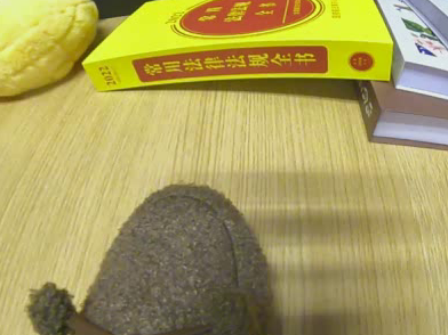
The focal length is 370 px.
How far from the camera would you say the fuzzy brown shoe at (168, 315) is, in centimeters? Approx. 11.8 centimeters.
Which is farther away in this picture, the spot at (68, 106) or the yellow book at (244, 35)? The spot at (68, 106).
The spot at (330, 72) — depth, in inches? Approx. 11.0 inches.
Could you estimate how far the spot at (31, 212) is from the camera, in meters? Approx. 0.248 meters.
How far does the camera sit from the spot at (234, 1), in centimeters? Approx. 36.1 centimeters.
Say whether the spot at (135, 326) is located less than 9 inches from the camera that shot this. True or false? True.
